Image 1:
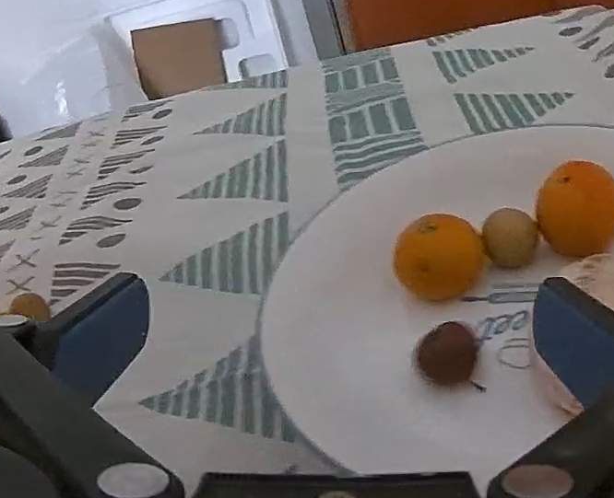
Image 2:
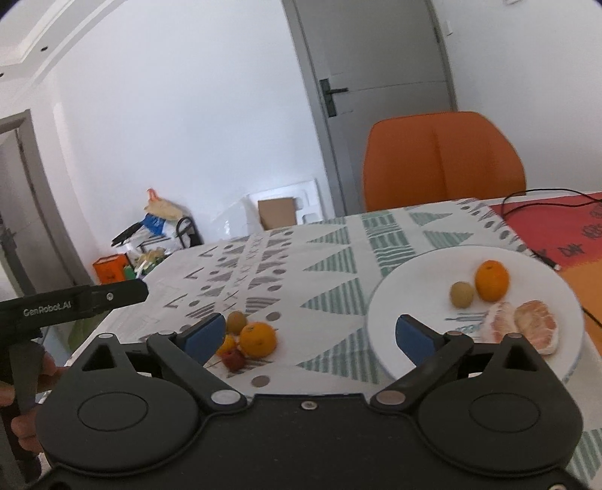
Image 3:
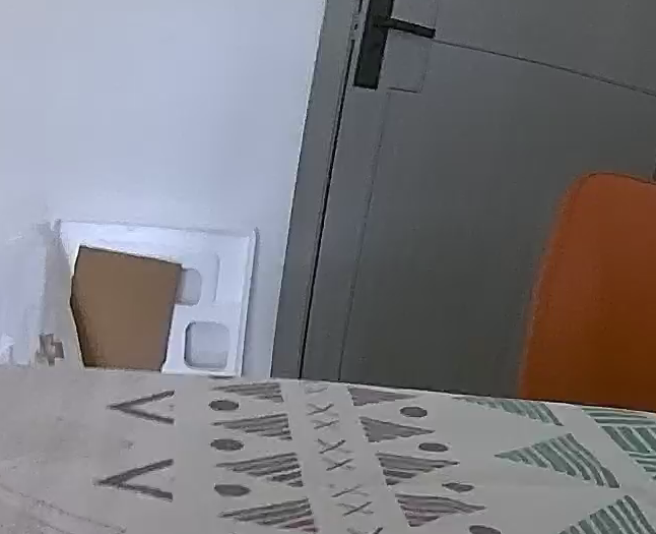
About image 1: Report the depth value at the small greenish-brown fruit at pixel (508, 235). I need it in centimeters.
28.8 centimetres
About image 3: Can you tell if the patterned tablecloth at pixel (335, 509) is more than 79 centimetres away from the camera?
no
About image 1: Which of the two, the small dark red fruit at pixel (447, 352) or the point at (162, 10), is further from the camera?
the point at (162, 10)
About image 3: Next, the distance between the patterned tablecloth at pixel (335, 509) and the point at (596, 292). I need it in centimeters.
47.0 centimetres
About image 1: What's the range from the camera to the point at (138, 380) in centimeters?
31.6 centimetres
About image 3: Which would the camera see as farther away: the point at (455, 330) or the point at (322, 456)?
the point at (455, 330)
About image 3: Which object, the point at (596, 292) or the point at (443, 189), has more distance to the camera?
the point at (443, 189)
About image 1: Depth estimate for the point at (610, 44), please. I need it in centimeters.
42.2 centimetres
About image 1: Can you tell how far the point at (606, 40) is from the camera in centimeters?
43.1 centimetres
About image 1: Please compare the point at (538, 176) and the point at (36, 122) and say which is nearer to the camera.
the point at (538, 176)
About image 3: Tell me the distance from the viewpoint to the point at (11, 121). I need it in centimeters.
159.3 centimetres
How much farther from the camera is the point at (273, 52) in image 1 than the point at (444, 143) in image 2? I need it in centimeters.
107.1 centimetres
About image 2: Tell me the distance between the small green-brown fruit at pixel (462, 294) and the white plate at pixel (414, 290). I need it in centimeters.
5.1 centimetres
